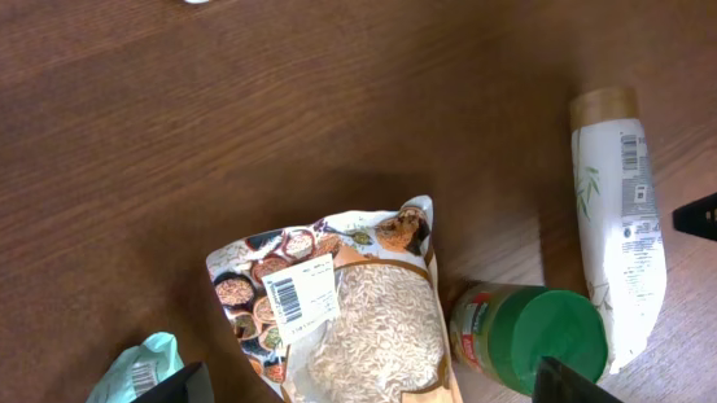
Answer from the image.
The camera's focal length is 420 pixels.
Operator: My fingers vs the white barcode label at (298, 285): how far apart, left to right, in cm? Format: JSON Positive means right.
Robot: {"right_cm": -4.4}
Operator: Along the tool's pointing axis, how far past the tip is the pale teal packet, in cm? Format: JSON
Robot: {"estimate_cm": 10.4}
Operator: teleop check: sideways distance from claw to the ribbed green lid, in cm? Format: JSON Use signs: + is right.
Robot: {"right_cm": 9.9}
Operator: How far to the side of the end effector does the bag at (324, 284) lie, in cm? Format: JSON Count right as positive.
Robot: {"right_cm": -3.1}
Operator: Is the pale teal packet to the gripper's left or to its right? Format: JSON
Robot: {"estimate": "left"}
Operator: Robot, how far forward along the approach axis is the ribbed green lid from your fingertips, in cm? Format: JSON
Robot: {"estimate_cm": 12.3}
